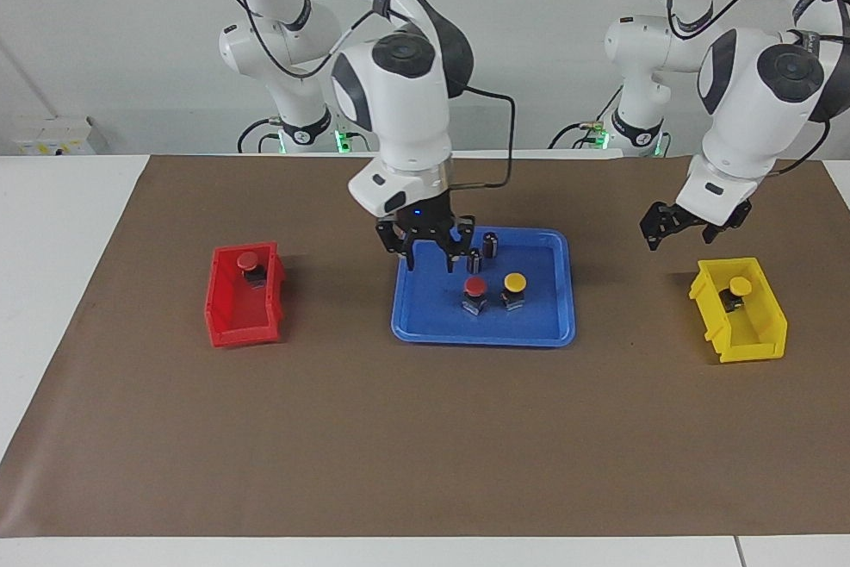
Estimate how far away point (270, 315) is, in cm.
93.0
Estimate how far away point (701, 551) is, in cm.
77.2
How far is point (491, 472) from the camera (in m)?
0.837
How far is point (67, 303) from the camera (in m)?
0.994
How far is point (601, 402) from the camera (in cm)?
90.4
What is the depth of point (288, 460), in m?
0.841
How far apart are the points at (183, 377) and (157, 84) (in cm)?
128.5
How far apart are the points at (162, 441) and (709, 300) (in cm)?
97.1
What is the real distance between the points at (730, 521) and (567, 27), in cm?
142.3
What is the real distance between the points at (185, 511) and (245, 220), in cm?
56.5
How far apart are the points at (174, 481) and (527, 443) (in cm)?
55.5
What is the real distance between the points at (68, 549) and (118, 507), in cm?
7.4
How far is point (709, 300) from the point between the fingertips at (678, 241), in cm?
20.4
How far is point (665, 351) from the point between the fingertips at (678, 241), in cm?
23.0
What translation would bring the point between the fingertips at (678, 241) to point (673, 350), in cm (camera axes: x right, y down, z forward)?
4.0, 19.3, 12.1
